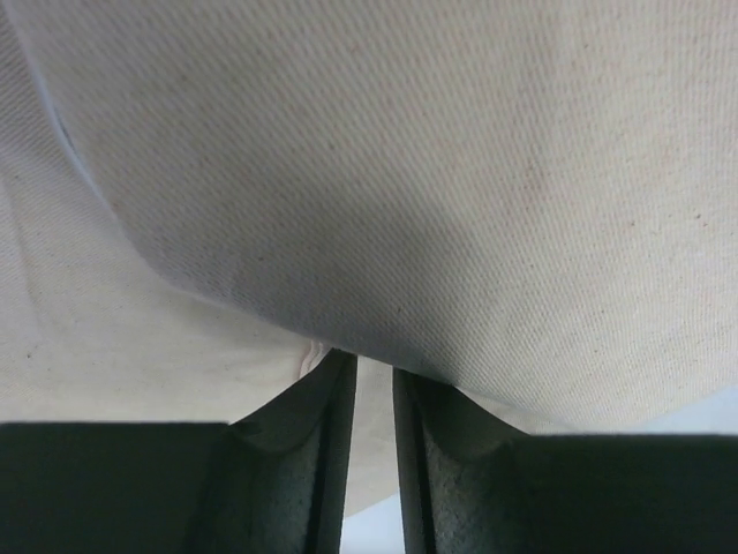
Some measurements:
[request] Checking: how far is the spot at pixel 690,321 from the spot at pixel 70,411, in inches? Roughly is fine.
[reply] 7 in
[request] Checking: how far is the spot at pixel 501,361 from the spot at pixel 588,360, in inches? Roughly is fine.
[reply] 1 in
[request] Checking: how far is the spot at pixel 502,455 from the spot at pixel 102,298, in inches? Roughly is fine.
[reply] 5 in
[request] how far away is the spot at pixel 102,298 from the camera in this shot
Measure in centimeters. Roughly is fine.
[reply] 12 cm
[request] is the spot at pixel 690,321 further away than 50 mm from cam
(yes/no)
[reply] yes
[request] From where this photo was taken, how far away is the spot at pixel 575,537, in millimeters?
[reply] 29 mm
